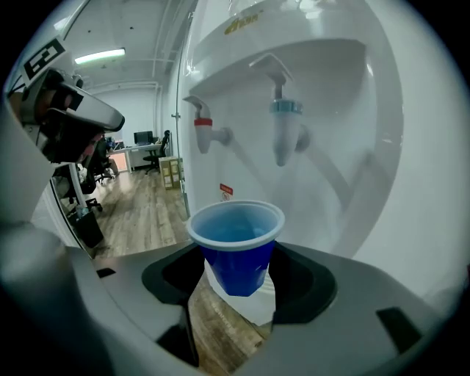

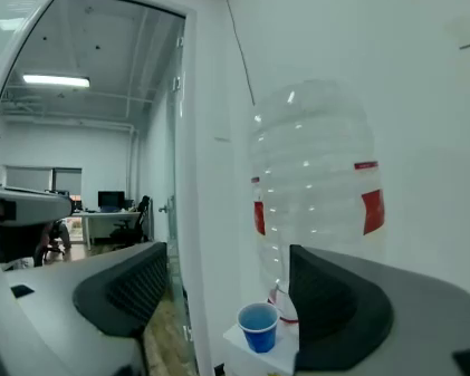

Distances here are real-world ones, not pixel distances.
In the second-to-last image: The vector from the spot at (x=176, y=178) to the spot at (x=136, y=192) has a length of 0.729 metres.
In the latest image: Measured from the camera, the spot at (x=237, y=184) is 0.853 metres away.
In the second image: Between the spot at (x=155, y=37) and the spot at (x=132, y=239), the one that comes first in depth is the spot at (x=155, y=37).
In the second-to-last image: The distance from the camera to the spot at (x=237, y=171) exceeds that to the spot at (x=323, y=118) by 0.093 metres.
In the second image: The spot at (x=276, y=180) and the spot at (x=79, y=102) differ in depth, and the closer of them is the spot at (x=276, y=180).
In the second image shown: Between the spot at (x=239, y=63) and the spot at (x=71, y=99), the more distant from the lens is the spot at (x=71, y=99).
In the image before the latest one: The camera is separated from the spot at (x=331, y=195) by 0.089 metres.
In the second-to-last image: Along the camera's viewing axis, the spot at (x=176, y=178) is 1.651 metres out.
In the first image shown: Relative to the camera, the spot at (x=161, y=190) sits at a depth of 1.585 metres.
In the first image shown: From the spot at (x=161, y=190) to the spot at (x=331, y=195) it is 1.966 metres.
